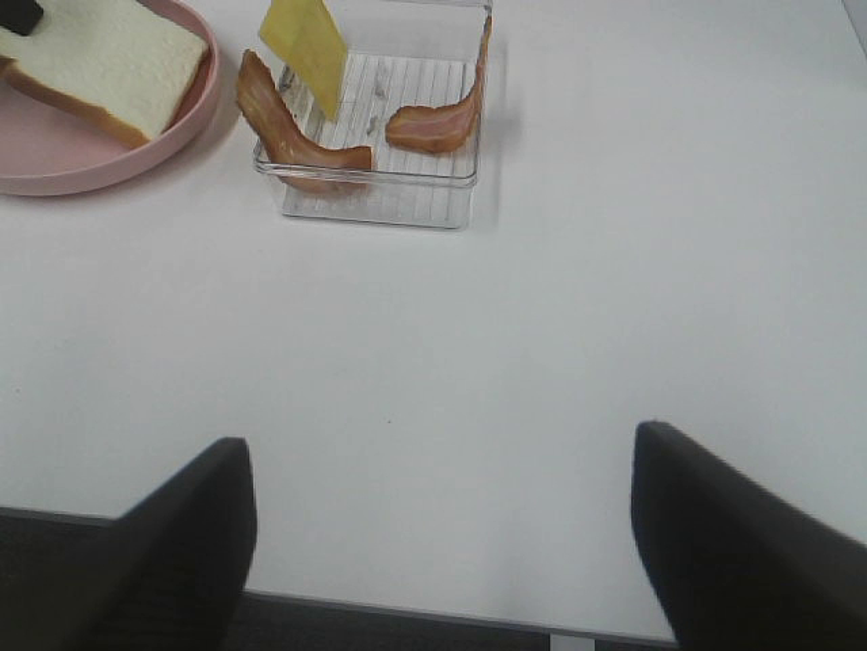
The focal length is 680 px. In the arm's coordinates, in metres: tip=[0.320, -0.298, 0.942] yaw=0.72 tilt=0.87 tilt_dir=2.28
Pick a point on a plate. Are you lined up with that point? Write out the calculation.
Plate: pixel (83, 160)
Spot straight below the gripper: (418, 597)
Gap right in the image ≈ -0.221 m
Gap up in the image ≈ 0.268 m
Image right, in the arm's axes = (cos(yaw), sin(yaw)) = (cos(0.72), sin(0.72)) = (0.752, 0.659)
Image up, in the arm's axes = (-sin(yaw), cos(yaw)) = (-0.659, 0.752)
Move = gap right × image right + gap up × image up = -0.221 × (0.752, 0.659) + 0.268 × (-0.659, 0.752) = (-0.343, 0.056) m
New position = tip + move = (0.320, -0.298) + (-0.343, 0.056) = (-0.023, -0.242) m
Length of the move = √((-0.343)² + 0.056²) = 0.348 m
Lined up (within 0.02 m)? 0.348 ≥ 0.02, so no
